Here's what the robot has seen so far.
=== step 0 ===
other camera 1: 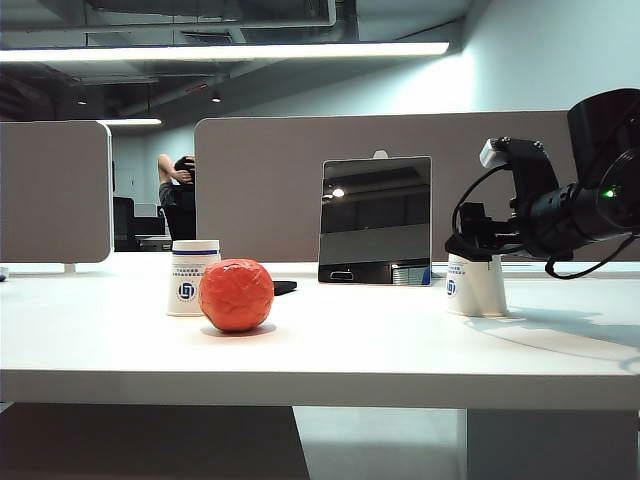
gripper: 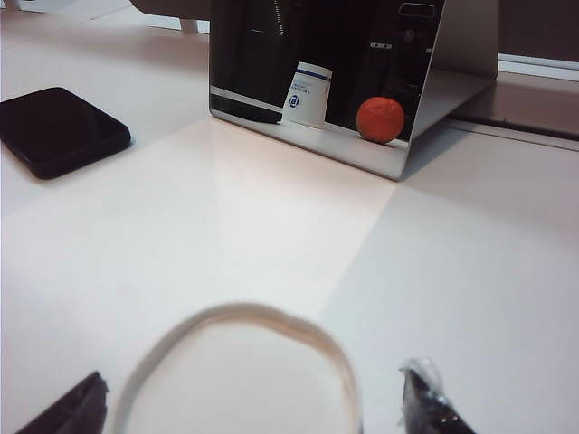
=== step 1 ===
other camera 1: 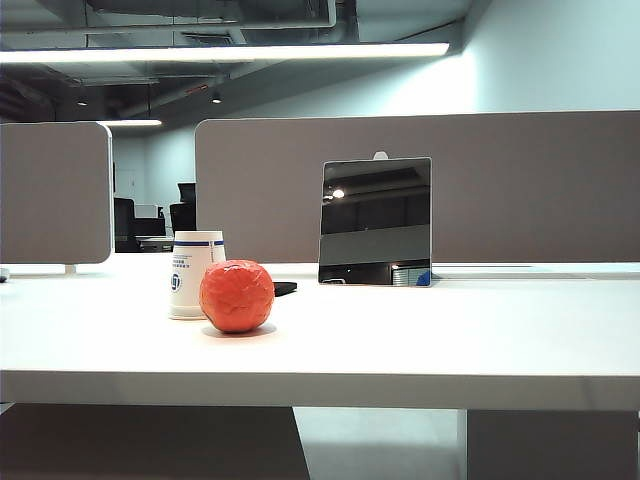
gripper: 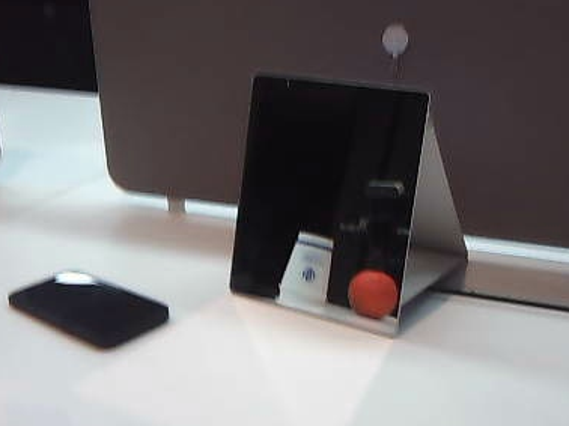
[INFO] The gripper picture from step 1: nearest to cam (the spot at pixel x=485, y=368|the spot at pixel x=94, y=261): the spot at pixel x=485, y=368
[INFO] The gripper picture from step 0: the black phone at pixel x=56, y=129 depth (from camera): 14 in
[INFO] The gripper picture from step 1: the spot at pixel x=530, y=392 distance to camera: 22 in
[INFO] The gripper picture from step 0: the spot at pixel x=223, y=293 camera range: 9 in
